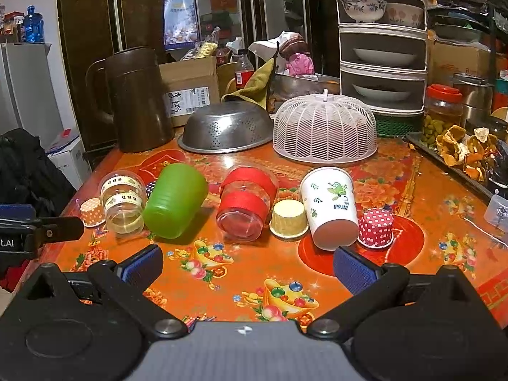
If this photo were flipped top to bottom, would the white paper cup @ (327, 189) appear to the right or left of the green plastic cup @ (179, 194)?
Right
To give the white paper cup @ (327, 189) more sideways clearance from the green plastic cup @ (179, 194), which way should the white paper cup @ (327, 189) be slid in the image, right or left?
Right
